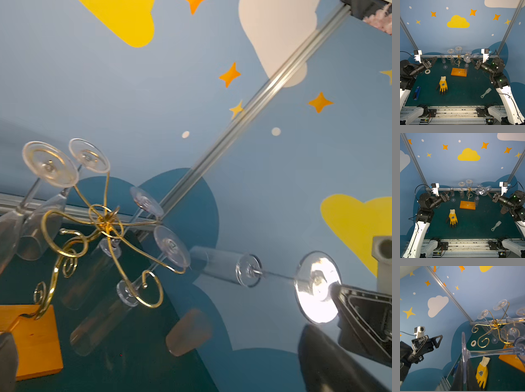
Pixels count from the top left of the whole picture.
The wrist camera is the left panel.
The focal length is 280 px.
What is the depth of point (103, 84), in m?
0.58
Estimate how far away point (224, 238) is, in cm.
87.0
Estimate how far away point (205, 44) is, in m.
0.63
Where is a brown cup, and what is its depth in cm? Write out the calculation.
Location: (188, 332)
Endpoints: (169, 352), (207, 316)
Size in the image = sqrt((207 - 169)**2 + (352 - 316)**2) = 52 px
Actual size ~ 13.0 cm
Depth = focal length * actual size / size in the image = 280 * 13.0 / 52 = 70.0 cm
